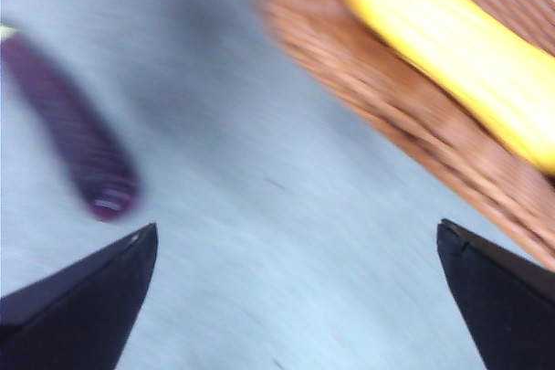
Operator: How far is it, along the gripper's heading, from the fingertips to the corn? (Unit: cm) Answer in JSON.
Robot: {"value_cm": 9.7}
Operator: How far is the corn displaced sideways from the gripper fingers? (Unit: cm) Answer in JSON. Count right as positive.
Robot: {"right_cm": 8.4}
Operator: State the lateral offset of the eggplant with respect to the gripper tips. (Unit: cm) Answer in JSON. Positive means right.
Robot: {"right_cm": -14.2}
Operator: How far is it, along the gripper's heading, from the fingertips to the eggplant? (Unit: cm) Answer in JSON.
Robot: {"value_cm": 13.8}
